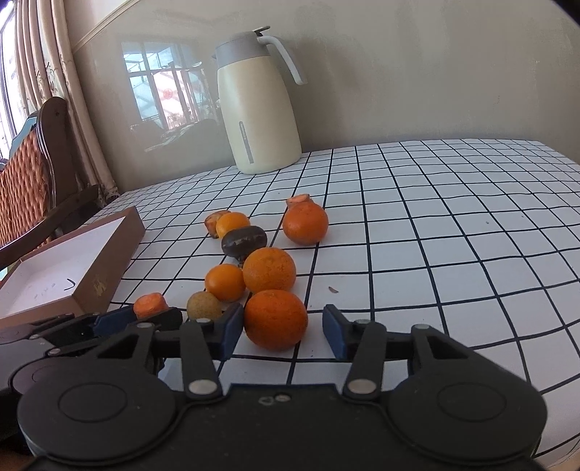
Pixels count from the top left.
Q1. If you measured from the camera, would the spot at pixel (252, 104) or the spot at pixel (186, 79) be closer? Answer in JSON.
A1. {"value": "spot at pixel (252, 104)"}

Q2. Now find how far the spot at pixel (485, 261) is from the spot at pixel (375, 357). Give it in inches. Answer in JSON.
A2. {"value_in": 7}

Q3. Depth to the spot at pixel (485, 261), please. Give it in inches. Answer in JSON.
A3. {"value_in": 7}

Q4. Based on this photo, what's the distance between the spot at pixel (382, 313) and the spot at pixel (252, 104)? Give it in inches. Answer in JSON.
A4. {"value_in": 16}

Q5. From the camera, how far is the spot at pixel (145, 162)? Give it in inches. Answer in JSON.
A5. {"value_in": 27}

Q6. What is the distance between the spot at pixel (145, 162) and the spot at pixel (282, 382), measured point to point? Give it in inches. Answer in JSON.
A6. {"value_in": 29}

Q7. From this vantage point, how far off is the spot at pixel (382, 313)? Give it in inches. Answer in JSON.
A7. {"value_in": 7}

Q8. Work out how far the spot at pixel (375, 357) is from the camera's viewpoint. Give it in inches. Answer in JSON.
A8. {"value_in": 3}

